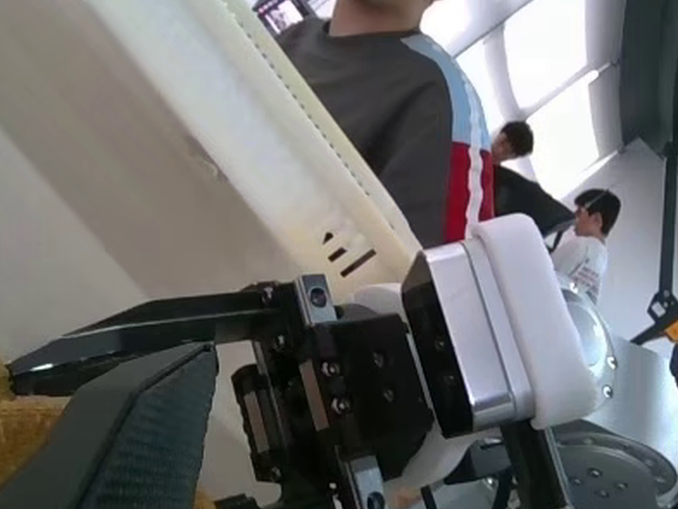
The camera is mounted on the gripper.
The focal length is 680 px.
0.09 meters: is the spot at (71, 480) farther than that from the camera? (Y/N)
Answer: N
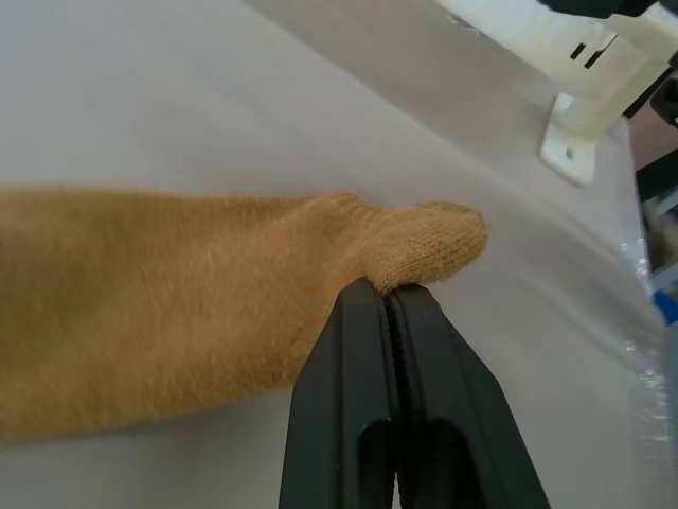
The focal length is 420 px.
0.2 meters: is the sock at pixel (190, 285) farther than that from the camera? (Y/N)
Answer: N
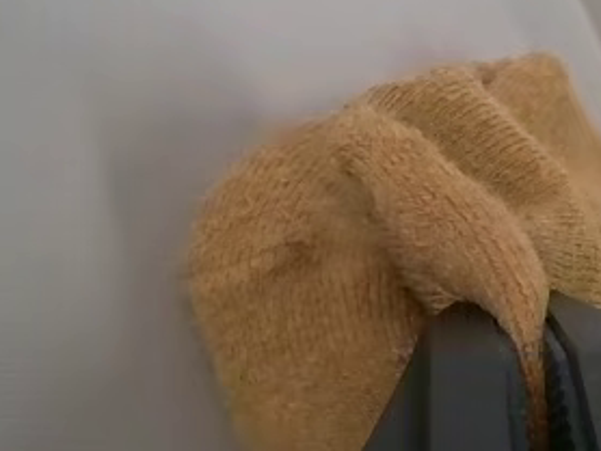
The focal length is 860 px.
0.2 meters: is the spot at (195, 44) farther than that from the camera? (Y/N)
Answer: N
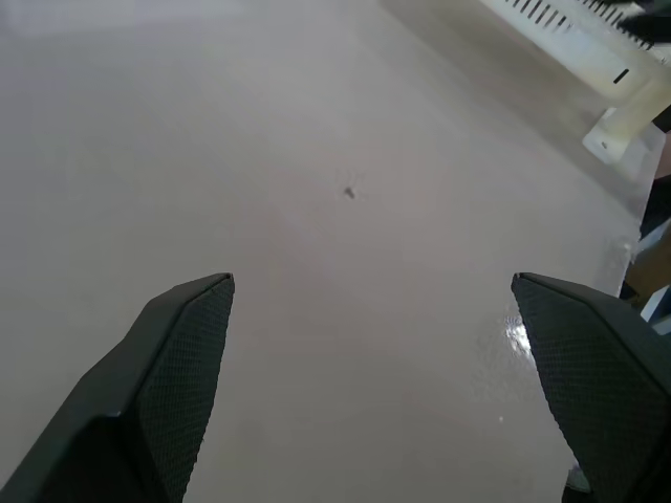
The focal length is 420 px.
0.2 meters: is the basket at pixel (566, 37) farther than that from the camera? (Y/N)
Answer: Y
